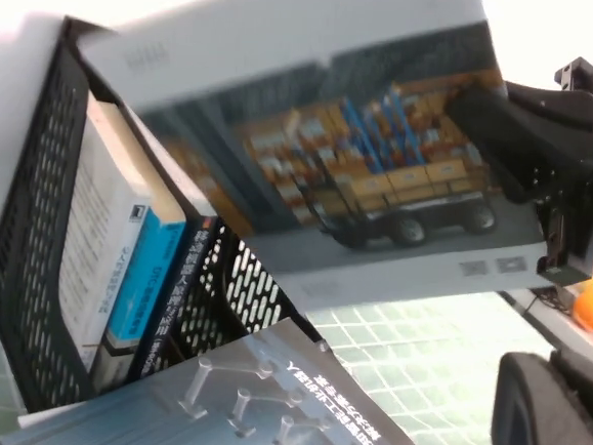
Comparing the spot at [113, 148] with the spot at [8, 108], the nearer to the camera is the spot at [113, 148].
In this image, the depth of the spot at [378, 335] is roughly 83.3 cm.
The distance separating the spot at [112, 289] and the spot at [490, 339] is roughly 67.8 cm.
The 3D distance between the spot at [258, 324] and the spot at [441, 353] comes to 33.3 cm.
As the crow flies, the spot at [378, 335] to the spot at [113, 148] is 50.4 cm.
